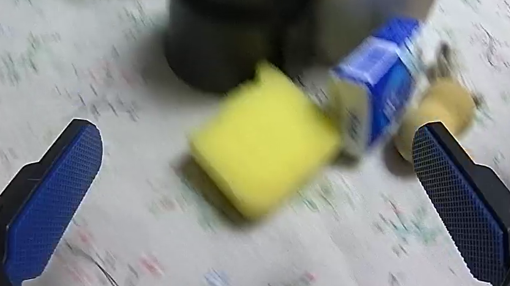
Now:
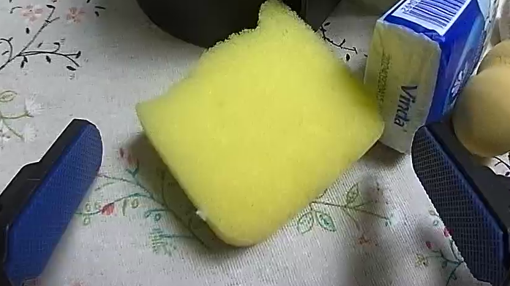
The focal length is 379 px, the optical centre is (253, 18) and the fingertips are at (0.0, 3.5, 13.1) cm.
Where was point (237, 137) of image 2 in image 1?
[250, 153]
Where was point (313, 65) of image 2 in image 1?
[294, 103]
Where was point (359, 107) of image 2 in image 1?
[325, 129]
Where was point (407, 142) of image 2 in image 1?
[360, 150]
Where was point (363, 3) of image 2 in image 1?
[327, 57]
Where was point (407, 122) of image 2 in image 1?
[358, 137]
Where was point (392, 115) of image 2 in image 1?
[347, 133]
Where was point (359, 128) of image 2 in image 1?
[326, 142]
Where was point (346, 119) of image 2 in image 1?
[317, 137]
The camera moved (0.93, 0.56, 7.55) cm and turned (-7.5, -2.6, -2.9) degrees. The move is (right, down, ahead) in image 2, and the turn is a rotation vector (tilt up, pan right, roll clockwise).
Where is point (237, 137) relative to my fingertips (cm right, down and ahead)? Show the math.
In image 1: (250, 153)
Lens distortion: too large to triangulate
Depth by eye ≈ 10.5 cm
Right of the camera = (x - centre x) * depth / focal length = (237 - 253) * 10.5 / 379 = -0.4 cm
Down from the camera = (y - centre y) * depth / focal length = (137 - 18) * 10.5 / 379 = 3.3 cm
Offset = (right, down, depth) - fingertips = (-0.4, 3.3, 10.5) - (0.0, 3.5, 13.1) = (-0.4, -0.2, -2.6) cm
If I closed now, would that point be between the fingertips? yes
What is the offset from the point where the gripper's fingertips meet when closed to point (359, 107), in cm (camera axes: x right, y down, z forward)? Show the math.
In image 1: (325, 129)
Lens distortion: too large to triangulate
Depth by eye ≈ 11.8 cm
Right of the camera ≈ 3.5 cm
Down from the camera ≈ 2.9 cm
Offset = (right, down, depth) - fingertips = (3.5, 2.9, 11.8) - (0.0, 3.5, 13.1) = (3.5, -0.6, -1.3) cm
If I closed now, would that point be between the fingertips? maybe
